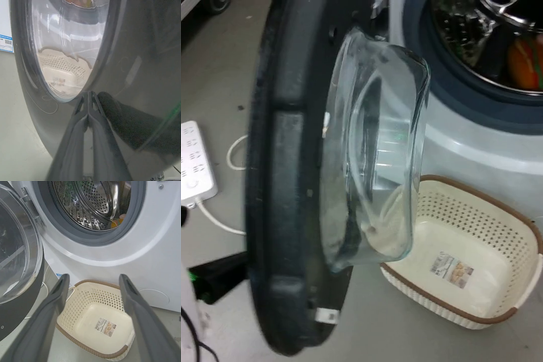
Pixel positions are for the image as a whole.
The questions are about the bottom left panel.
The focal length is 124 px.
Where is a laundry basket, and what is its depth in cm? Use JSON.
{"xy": [92, 299], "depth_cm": 61.4}
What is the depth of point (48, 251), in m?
0.56
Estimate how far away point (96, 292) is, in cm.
58.0
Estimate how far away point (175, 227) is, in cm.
26.6
